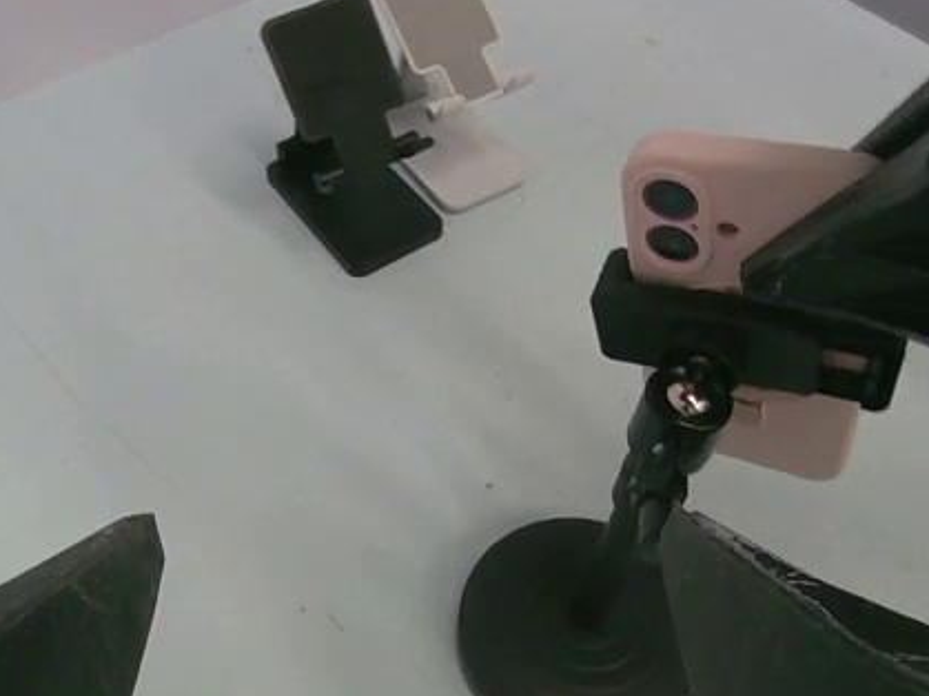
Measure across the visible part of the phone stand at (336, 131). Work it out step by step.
Actual span: about 14.9 cm
Opposite edges: (287, 15), (392, 262)
Span in the image = sqrt((392 - 287)^2 + (262 - 15)^2) = 268 px
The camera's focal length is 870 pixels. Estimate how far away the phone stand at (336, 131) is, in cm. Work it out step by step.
Depth = focal length * actual span / span in the image = 870 * 14.9 / 268 = 48.4 cm
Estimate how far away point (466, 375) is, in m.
0.489
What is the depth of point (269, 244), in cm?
54.2
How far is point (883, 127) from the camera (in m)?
0.223
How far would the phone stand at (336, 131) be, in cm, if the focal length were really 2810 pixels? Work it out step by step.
Depth = focal length * actual span / span in the image = 2810 * 14.9 / 268 = 156.2 cm
